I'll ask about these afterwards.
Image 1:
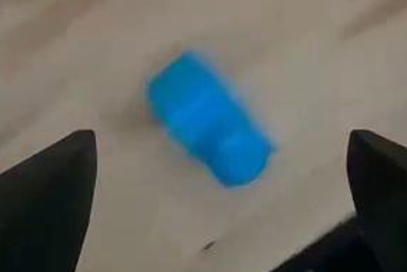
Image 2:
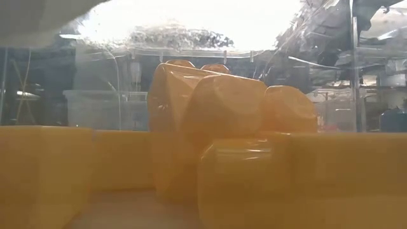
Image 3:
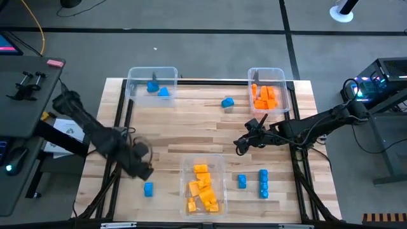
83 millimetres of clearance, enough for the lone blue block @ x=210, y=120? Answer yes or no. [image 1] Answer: yes
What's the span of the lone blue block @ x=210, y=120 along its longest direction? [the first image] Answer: approx. 70 millimetres
